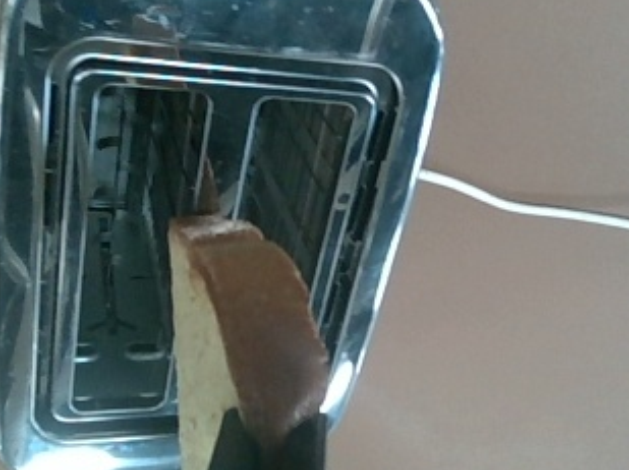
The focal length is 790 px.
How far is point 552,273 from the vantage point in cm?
61.4

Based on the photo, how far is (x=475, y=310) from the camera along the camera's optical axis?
0.611 m

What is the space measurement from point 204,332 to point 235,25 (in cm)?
11.9

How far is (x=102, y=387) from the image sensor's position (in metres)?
0.319

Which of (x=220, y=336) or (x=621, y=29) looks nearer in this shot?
(x=220, y=336)

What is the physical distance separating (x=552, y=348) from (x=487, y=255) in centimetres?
13.1

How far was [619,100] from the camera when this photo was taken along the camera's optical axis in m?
0.542

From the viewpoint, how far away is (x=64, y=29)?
23.4 cm

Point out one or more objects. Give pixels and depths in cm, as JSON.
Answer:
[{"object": "toaster", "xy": [62, 47], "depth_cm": 23.7}, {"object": "bread", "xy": [245, 344], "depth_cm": 15.4}]

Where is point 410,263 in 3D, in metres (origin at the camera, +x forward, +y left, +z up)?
(0.567, -0.069, -0.020)

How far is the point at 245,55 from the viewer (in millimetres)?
252

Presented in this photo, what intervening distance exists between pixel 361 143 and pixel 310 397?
147mm

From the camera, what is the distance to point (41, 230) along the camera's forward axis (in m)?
0.269

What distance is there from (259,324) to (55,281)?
149mm

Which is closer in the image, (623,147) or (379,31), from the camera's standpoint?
(379,31)

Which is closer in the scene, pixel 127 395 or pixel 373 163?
pixel 373 163

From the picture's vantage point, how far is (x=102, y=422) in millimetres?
323

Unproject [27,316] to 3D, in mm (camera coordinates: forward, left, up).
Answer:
(286, 102, -29)
